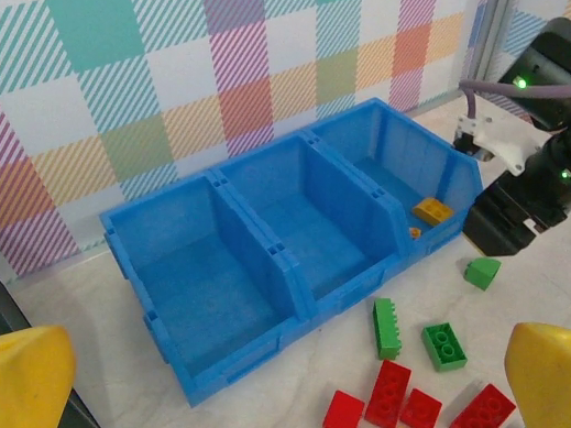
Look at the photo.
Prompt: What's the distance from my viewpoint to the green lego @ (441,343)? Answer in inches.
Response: 19.4in

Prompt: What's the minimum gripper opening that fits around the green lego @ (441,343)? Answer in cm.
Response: 3.9cm

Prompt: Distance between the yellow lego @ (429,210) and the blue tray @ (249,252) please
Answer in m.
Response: 0.285m

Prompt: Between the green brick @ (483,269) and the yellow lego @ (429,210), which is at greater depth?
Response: The yellow lego

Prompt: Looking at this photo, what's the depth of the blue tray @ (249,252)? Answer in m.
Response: 0.545m

